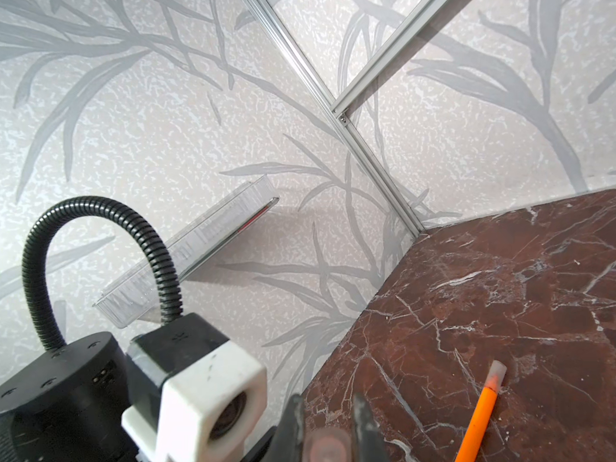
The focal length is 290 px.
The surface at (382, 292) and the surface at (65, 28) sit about 82.6 centimeters from each other.
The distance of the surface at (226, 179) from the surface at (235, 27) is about 35.9 centimeters.
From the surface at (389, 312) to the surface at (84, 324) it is 58.1 centimeters.
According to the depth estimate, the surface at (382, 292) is 69.4 centimeters from the camera.
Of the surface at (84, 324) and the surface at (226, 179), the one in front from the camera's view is the surface at (84, 324).
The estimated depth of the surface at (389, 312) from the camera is 60.5 centimeters.
